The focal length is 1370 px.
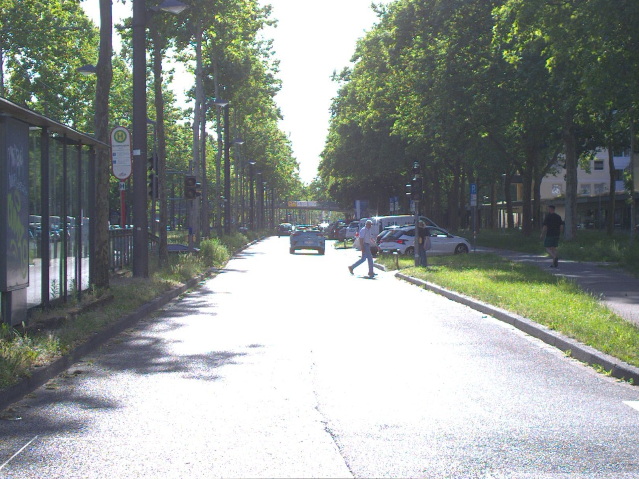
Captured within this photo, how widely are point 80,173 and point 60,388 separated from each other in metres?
6.99

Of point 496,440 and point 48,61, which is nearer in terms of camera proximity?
point 496,440

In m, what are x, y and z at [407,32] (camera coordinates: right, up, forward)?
(4.10, 9.62, 63.90)

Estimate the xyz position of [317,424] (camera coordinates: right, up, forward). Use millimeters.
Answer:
(-16, -1387, 10344)

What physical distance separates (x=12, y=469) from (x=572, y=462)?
353 cm

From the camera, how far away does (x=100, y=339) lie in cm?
1570

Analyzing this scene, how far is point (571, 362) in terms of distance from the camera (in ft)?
49.7

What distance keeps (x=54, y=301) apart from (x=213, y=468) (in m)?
9.08

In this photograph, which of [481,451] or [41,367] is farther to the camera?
[41,367]

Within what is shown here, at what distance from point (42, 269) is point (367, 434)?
7.07 metres

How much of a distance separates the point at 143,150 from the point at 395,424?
2609 centimetres

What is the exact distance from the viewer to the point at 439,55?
3005 inches

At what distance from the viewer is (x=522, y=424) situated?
10.5 meters

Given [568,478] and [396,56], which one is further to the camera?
[396,56]

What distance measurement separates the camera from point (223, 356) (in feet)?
50.4

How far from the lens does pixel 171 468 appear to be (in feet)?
27.3

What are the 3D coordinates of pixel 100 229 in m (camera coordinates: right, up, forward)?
(-3.34, 0.15, 20.88)

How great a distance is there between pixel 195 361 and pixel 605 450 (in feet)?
20.8

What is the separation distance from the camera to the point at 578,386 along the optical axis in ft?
42.8

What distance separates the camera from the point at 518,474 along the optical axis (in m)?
8.36

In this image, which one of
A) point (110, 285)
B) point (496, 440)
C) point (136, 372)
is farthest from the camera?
point (110, 285)

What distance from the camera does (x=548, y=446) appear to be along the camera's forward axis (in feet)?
31.1

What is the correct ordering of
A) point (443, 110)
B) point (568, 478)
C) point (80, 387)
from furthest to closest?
point (443, 110) > point (80, 387) > point (568, 478)
